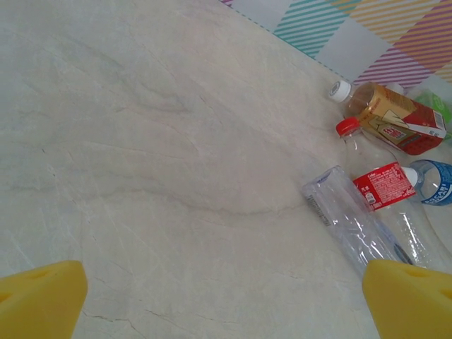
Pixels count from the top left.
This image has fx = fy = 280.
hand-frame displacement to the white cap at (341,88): 17.5 cm to the right / 0.3 cm up / 34.7 cm forward
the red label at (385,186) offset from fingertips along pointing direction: 22.5 cm
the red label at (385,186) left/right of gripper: right
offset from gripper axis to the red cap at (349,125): 17.5 cm to the right / 3.8 cm down
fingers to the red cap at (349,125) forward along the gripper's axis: 29.9 cm
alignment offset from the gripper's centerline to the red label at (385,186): 19.9 cm to the right / 9.3 cm down
